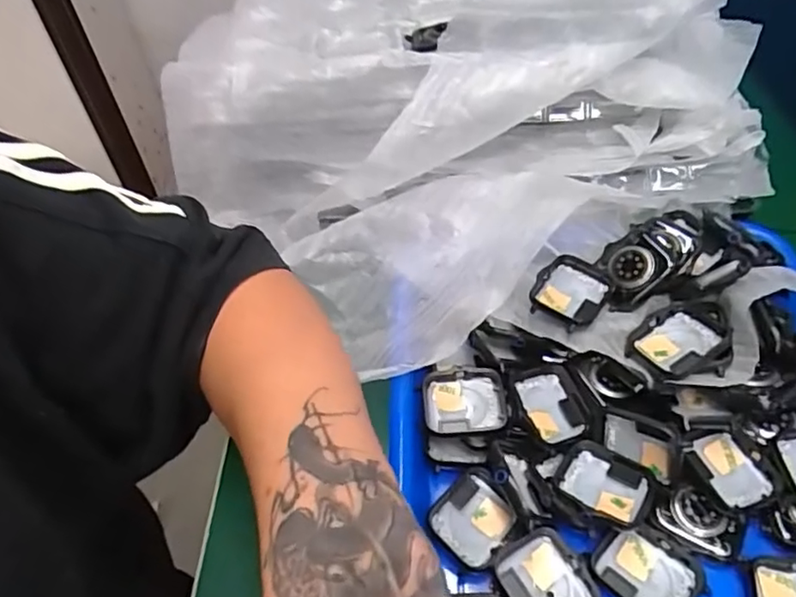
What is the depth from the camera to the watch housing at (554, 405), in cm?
32.3
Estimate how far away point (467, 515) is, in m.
0.292
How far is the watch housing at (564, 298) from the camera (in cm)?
34.2
